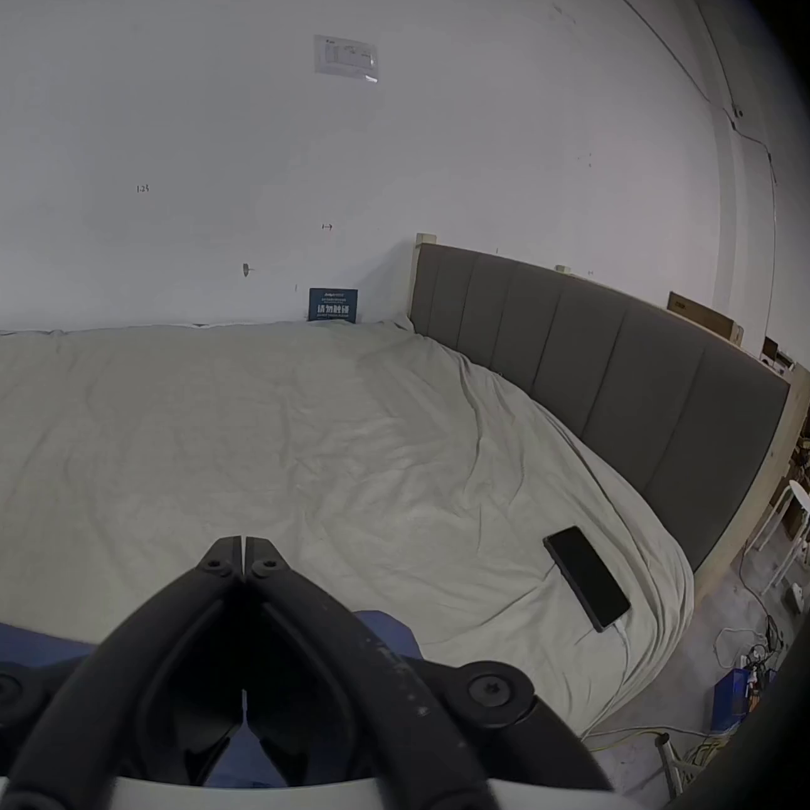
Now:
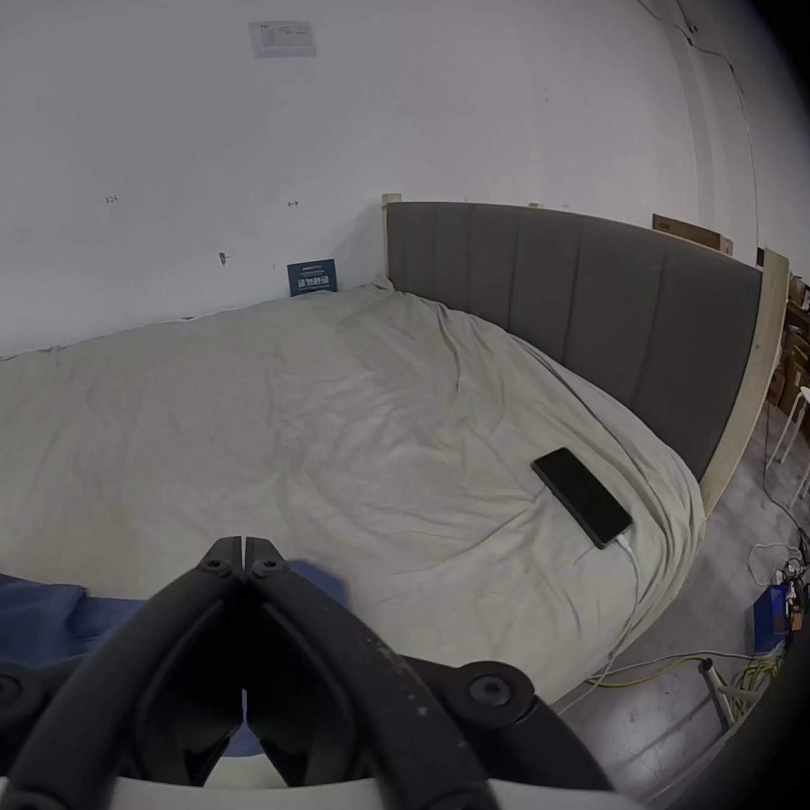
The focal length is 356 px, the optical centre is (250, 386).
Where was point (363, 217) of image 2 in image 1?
[394, 253]
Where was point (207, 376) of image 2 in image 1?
[218, 395]
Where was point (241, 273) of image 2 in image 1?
[262, 289]
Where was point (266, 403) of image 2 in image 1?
[280, 436]
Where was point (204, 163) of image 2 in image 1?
[244, 169]
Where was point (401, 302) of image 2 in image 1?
[423, 347]
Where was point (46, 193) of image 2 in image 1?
[76, 170]
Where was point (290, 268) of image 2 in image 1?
[312, 291]
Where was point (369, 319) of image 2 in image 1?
[389, 360]
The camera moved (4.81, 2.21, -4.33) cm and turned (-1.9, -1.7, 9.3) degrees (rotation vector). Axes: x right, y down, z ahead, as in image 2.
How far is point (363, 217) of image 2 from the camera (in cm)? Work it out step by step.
Match in image 1: (394, 253)
Lens distortion: too large to triangulate
Estimated depth ≈ 116.2 cm
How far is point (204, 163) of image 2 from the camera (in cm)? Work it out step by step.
Match in image 1: (244, 169)
Lens distortion: too large to triangulate
Estimated depth ≈ 103.0 cm
